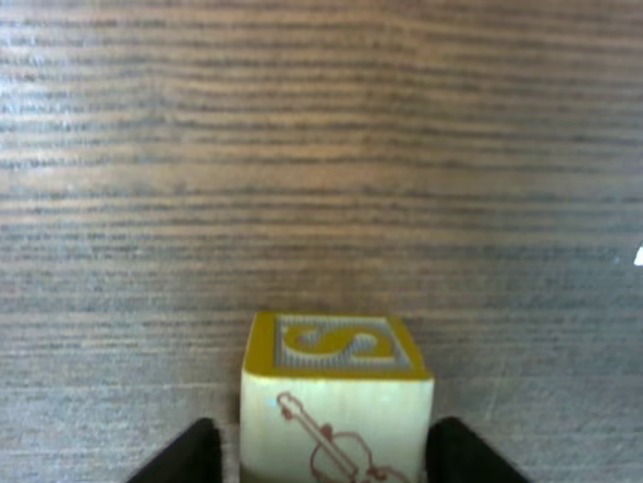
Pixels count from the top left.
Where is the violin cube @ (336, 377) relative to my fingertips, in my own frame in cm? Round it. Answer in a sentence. 0 cm right, 2 cm up and 1 cm back to get there.
